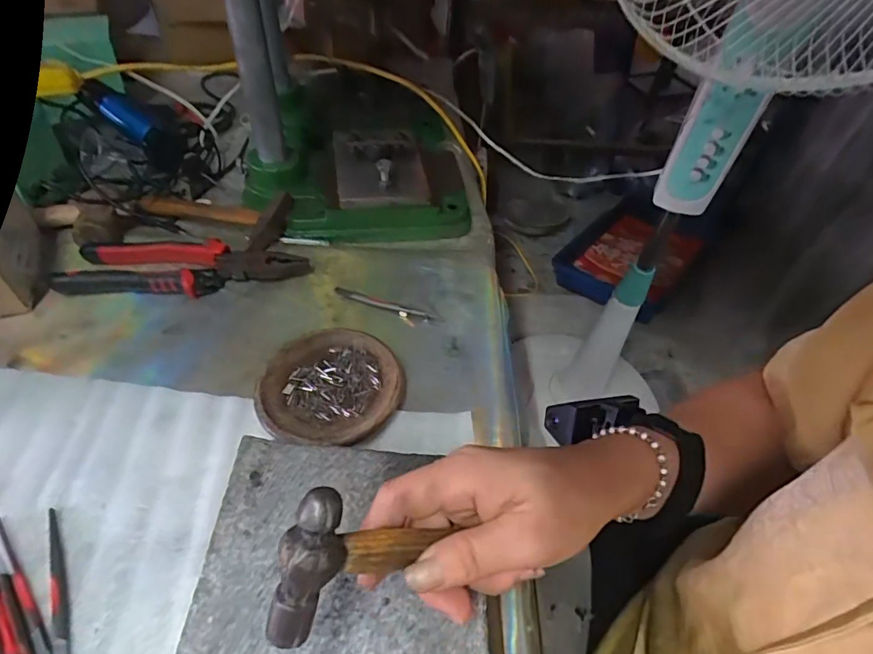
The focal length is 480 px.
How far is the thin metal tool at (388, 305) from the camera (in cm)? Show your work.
Edge pixels: (335, 291), (440, 321)
Actual size parallel to the image plane ≈ 10.6 cm
Size in pixels = √((440 − 335)² + (321 − 291)²) = 109 px
Depth = focal length × actual size ÷ size in pixels = 480 × 10.6 ÷ 109 = 46.7 cm
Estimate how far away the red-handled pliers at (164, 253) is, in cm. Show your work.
Edge pixels: (49, 277), (311, 265)
Actual size parallel to the image plane ≈ 25.5 cm
Size in pixels = √((311 − 49)² + (277 − 265)²) = 262 px
Depth = focal length × actual size ÷ size in pixels = 480 × 25.5 ÷ 262 = 46.7 cm
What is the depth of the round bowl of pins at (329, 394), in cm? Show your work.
Edge pixels: (256, 387), (405, 387)
Actual size parallel to the image plane ≈ 12.2 cm
Size in pixels = 405 − 256 = 149 px
Depth = focal length × actual size ÷ size in pixels = 480 × 12.2 ÷ 149 = 39.3 cm
